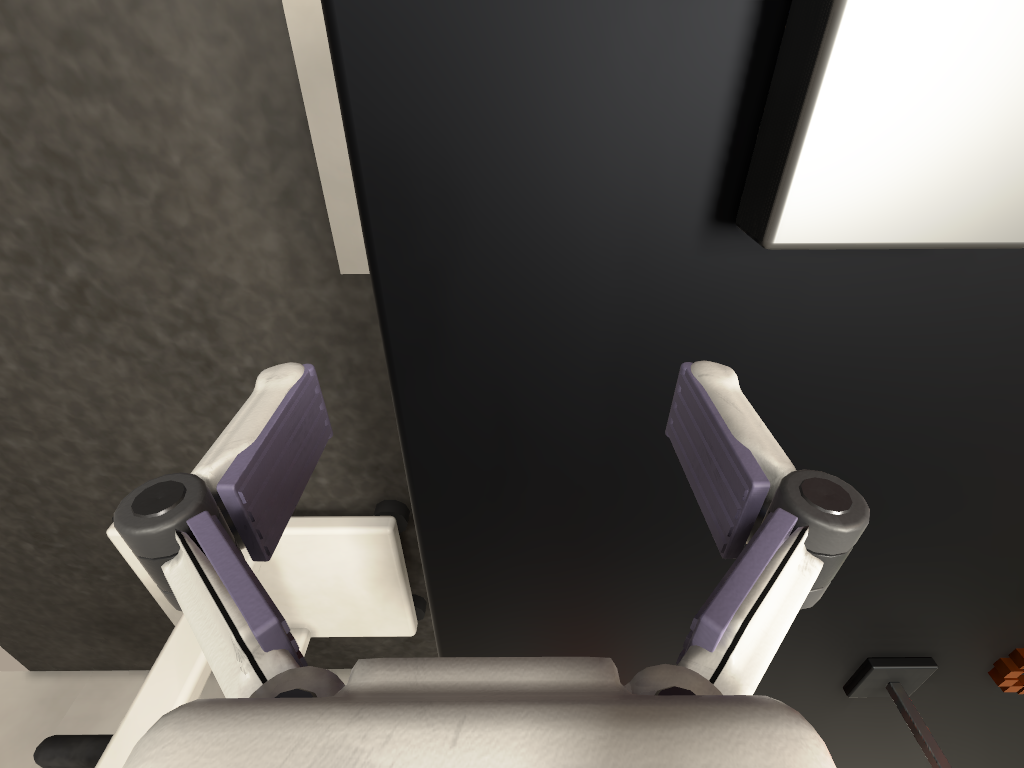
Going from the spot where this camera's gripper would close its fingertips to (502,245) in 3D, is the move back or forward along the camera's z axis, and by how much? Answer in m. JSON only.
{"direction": "forward", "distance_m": 0.197}

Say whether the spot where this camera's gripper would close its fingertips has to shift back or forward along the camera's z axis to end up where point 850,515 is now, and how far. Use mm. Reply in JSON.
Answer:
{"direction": "back", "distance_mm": 50}

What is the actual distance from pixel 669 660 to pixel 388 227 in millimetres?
662

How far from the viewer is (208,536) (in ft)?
0.28

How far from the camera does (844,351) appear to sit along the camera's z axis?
1.260 ft

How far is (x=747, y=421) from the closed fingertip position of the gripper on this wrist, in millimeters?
63

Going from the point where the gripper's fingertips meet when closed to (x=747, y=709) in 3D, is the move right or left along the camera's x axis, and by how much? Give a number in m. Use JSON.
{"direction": "right", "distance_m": 0.028}

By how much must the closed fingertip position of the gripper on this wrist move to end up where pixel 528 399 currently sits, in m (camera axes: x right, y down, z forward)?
(0.018, 0.009, 0.273)

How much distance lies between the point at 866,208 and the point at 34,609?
9.580 ft

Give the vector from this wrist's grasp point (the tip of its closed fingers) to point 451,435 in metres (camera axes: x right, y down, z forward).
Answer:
(-0.050, 0.042, 0.295)

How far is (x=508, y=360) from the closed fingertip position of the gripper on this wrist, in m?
0.25

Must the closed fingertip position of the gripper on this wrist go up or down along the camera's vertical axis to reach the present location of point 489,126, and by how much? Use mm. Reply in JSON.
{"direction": "up", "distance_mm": 158}

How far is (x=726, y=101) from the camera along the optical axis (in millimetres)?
285

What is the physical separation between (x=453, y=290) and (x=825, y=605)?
23.25 inches

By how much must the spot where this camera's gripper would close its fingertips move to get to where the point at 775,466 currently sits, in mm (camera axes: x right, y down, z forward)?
(56, 13, -39)

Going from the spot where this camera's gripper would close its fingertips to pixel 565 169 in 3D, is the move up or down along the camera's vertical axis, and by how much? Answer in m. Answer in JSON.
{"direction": "up", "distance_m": 0.138}

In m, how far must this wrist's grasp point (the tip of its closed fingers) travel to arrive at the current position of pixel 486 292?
0.23

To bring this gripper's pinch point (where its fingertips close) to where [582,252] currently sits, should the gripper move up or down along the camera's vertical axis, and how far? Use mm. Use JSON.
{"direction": "up", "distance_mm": 94}

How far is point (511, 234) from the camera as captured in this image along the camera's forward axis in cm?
32.9

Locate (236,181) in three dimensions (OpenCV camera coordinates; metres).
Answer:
(-0.590, -0.434, 1.044)
